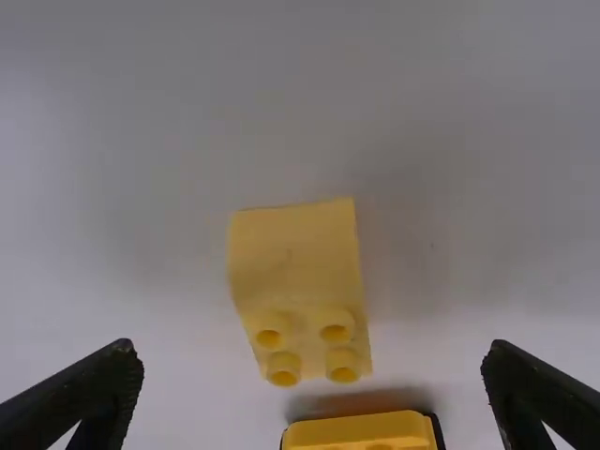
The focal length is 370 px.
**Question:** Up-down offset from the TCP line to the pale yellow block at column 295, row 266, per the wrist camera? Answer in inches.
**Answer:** up by 1.1

